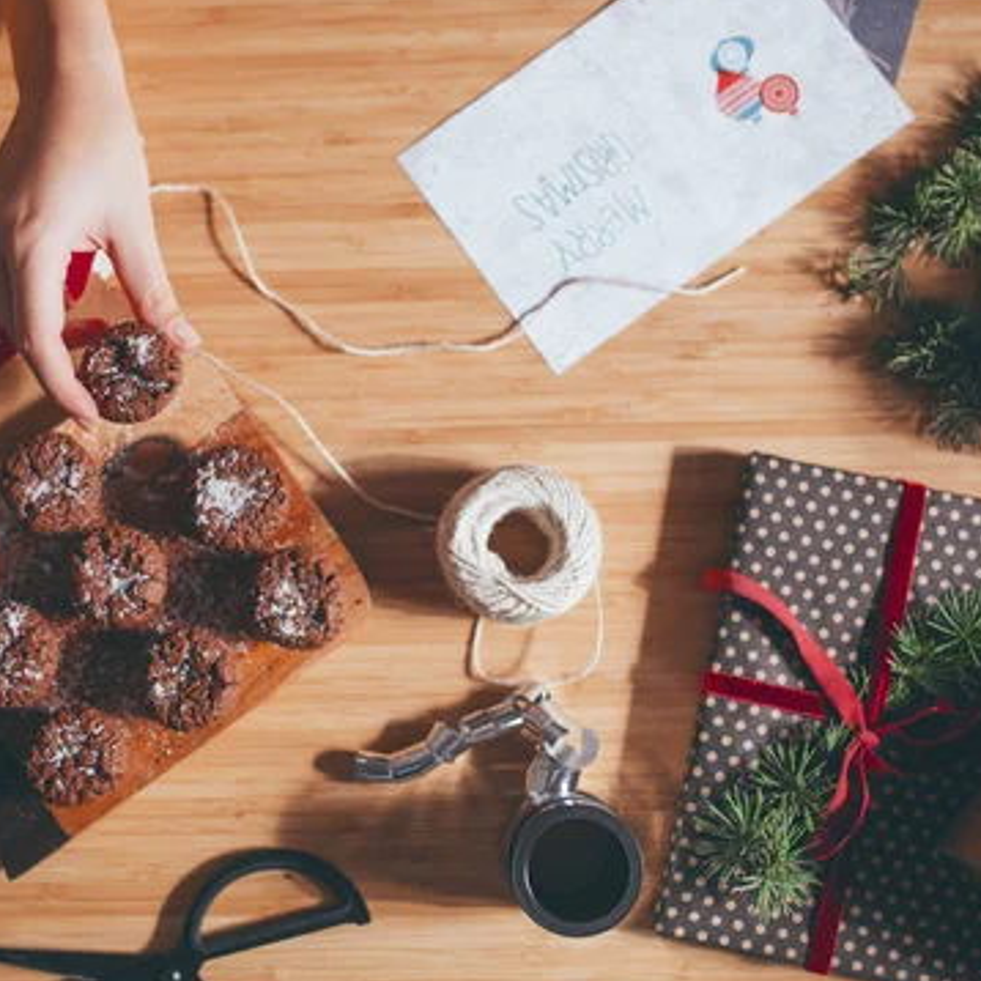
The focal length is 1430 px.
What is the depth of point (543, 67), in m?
0.67
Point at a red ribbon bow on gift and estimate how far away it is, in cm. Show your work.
Location: (848, 708)
Endpoints: (826, 971), (908, 483)
Size in pixels = sqrt((908 - 826)**2 + (971 - 483)**2) = 495 px
Actual size ~ 21.9 cm
Distance from the camera = focal length * actual size / size in pixels = 1430 * 21.9 / 495 = 63.3 cm
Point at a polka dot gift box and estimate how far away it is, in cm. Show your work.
Location: (831, 669)
Endpoints: (837, 971), (875, 478)
Size in pixels = sqrt((875 - 837)**2 + (971 - 478)**2) = 494 px
Actual size ~ 22.1 cm
Distance from the camera = focal length * actual size / size in pixels = 1430 * 22.1 / 494 = 64.0 cm
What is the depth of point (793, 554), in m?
0.64
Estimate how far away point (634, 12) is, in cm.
67.1
